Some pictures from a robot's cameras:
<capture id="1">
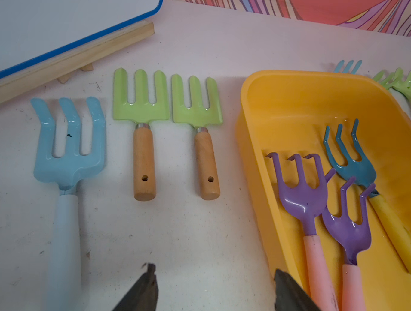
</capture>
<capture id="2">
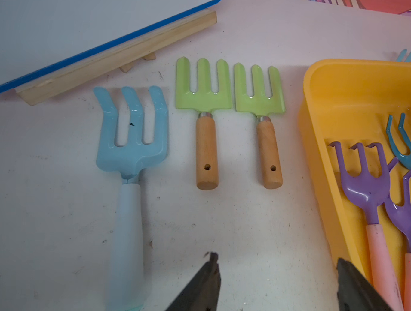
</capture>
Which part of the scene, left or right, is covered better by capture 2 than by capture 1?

left

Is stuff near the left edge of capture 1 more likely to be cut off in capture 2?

no

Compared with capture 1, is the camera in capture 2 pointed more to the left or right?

left

